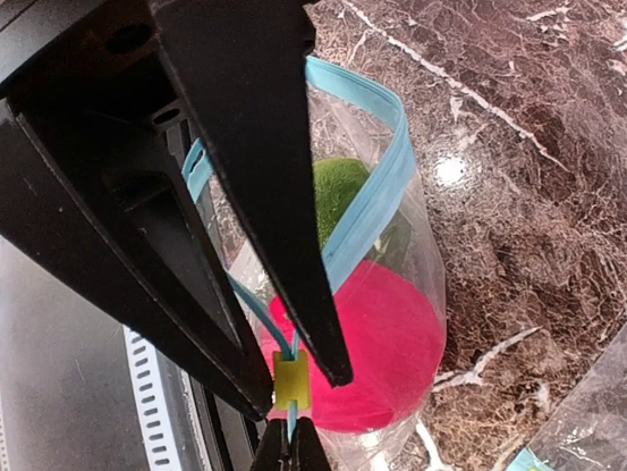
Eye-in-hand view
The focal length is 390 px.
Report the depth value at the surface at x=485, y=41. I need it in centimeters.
25.0 centimeters

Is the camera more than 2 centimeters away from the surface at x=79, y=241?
yes

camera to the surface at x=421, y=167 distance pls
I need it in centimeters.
24.6 centimeters

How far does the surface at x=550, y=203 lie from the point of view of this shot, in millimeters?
203 millimeters

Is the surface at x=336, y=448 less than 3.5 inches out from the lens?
no

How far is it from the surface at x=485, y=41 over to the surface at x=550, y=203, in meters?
0.135 meters

